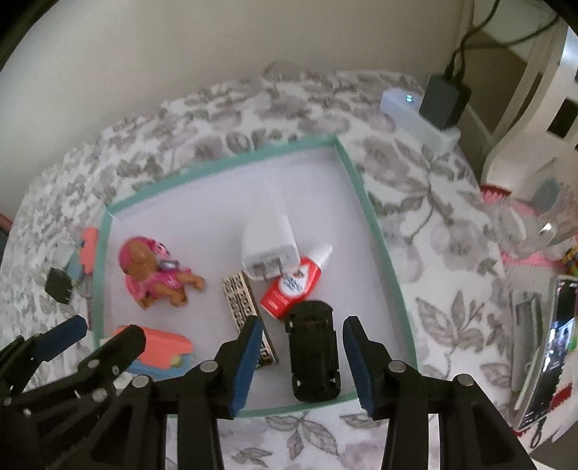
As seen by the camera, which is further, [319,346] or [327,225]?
[327,225]

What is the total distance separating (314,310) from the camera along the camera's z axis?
0.529ft

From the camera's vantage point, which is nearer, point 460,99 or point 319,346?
point 319,346

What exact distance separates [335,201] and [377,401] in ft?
0.618

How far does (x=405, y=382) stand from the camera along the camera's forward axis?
0.060 m

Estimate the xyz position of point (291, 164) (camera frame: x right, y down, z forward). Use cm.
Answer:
(0.2, -7.6, 24.9)

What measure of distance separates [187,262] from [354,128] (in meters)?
0.248

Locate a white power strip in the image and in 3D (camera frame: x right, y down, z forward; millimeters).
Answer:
(412, 115), at (153, -157, 245)

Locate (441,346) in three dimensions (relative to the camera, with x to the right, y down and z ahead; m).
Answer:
(0.131, 0.093, 0.156)

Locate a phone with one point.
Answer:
(558, 350)

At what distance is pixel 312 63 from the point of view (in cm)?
37.2

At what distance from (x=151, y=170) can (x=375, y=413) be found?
14.11 inches

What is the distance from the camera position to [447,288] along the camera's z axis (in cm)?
17.7

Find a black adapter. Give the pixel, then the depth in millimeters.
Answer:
(444,100), 191 millimeters

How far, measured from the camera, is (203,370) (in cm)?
7.0

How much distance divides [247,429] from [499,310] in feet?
0.862

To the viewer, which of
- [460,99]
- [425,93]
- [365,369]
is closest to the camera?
[365,369]

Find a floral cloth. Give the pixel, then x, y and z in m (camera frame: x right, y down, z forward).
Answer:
(431, 227), at (0.140, -0.011, 0.205)

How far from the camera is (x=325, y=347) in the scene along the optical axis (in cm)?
14.8

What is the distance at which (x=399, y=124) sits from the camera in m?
0.272

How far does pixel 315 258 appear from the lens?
0.603 ft
